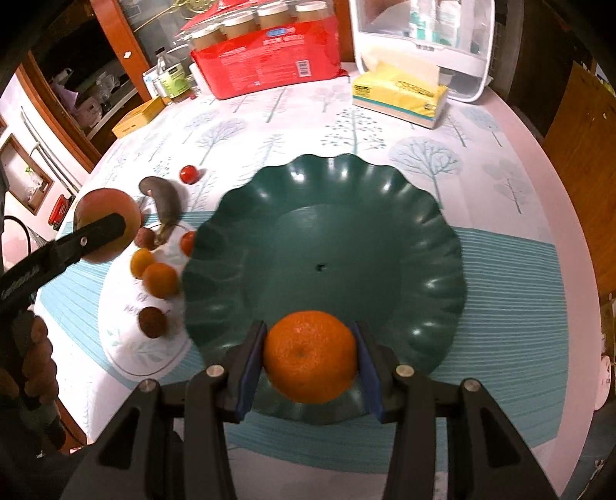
Which one is more distant from the lens: the dark green scalloped bowl seen at (385,230) or pixel (239,178)?
=> pixel (239,178)
Which one is more distant from the lens: pixel (405,89) or pixel (381,384)?
=> pixel (405,89)
Which one is more distant from the lens: pixel (225,151) or pixel (432,264)?
=> pixel (225,151)
Which one is more distant from the lens: pixel (331,119) or pixel (308,181)?
=> pixel (331,119)
How far do you reckon pixel (405,89) is from the dark green scalloped bowl seen at (385,230) (cm)?
=> approximately 22.7 cm
Report the point-to-point distance between pixel (308,181) and pixel (239,178). Give it in cm.
=> approximately 10.0 cm
